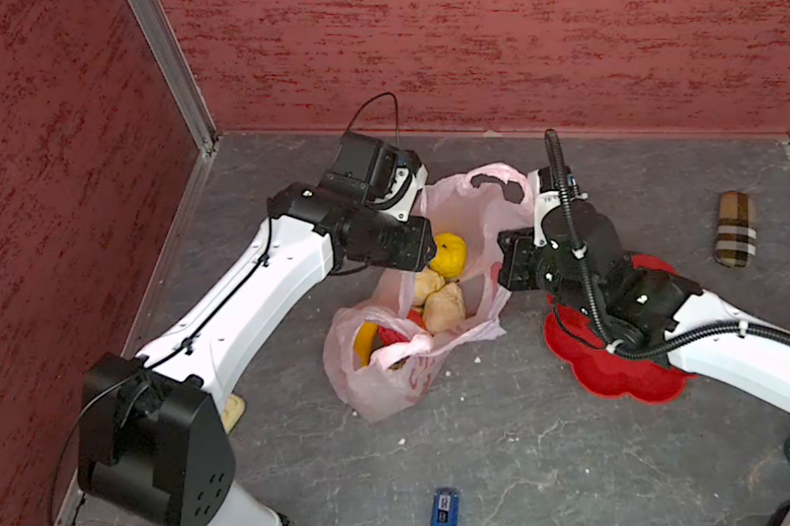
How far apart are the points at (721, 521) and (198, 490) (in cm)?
65.8
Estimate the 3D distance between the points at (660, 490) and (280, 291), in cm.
59.2
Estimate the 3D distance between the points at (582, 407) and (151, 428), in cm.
59.4
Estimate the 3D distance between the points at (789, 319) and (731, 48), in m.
0.474
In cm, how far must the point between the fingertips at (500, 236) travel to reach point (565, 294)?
17.5
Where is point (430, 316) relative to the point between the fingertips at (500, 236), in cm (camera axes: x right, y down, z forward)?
-10.0, 12.8, 12.3
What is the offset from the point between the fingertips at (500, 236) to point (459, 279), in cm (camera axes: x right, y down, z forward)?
-6.0, 8.2, 19.4
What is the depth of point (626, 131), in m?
1.273
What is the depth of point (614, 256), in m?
0.612
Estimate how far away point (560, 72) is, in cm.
114.7
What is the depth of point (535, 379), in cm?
92.3
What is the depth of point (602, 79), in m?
1.161
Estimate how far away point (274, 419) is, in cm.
88.0
